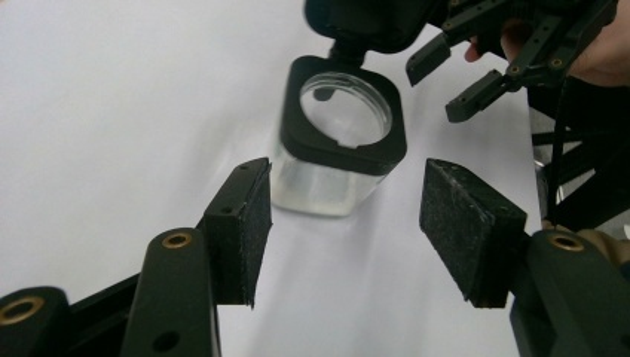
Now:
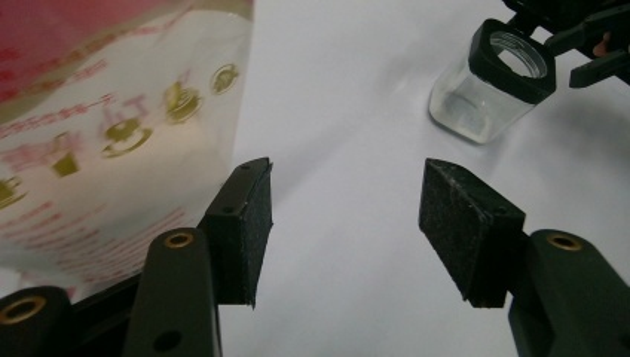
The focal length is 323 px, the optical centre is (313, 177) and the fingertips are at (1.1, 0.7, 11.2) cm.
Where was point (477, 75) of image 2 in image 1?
[301, 159]
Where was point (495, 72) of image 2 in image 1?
[320, 153]
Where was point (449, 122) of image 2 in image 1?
[295, 205]
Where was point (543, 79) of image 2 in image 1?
[383, 144]
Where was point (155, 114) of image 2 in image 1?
out of view
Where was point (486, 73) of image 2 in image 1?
[311, 156]
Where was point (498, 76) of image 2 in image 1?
[326, 156]
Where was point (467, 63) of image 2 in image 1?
[283, 147]
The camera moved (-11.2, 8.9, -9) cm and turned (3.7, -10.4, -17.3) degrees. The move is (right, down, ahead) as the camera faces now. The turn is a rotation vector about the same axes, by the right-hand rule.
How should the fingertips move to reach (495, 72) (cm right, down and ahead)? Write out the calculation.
Match in image 1: (320, 153)
Lens distortion: small
Corrected for the turn = (320, 153) rotated by (-3.7, 10.4, 17.3) degrees = (382, 186)
Disparity in y = 186 - 72 = 114 px
Pixels from centre = 186 - 177 = 9 px
Depth = (focal length * move down - pixels from centre * move ahead) / disparity = (323 * 8.9 - 9 * (-9)) / 114 = (2874.7 - (-81)) / 114 = 2955.7 / 114 = 25.9 cm
Right of the camera ≈ 14.8 cm
Down from the camera ≈ -8.6 cm
From the fingertips = (right, down, depth) - fingertips = (14.8, -8.6, 25.9) - (1.1, 0.7, 11.2) = (13.7, -9.3, 14.7) cm
Would closing now pinch that exact spot? no
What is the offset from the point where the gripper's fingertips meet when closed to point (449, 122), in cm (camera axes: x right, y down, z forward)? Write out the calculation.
Match in image 1: (295, 205)
Lens distortion: small
Corrected for the turn = (295, 205) rotated by (-3.7, 10.4, 17.3) degrees = (342, 228)
Disparity in x = 342 - 449 = -107 px
Pixels from centre = 342 - 313 = 29 px
Depth = (focal length * move right - pixels from centre * move ahead) / disparity = (323 * (-11.2) - 29 * (-9)) / (-107) = (-3617.6 - (-261)) / (-107) = -3356.6 / (-107) = 31.4 cm
Right of the camera = (x - centre x) * depth / focal length = (449 - 313) * 31.4 / 323 = 13.2 cm
Down from the camera = (y - centre y) * depth / focal length = (122 - 177) * 31.4 / 323 = -5.3 cm
From the fingertips = (right, down, depth) - fingertips = (13.2, -5.3, 31.4) - (1.1, 0.7, 11.2) = (12.1, -6.0, 20.2) cm
Would closing now pinch that exact spot? no
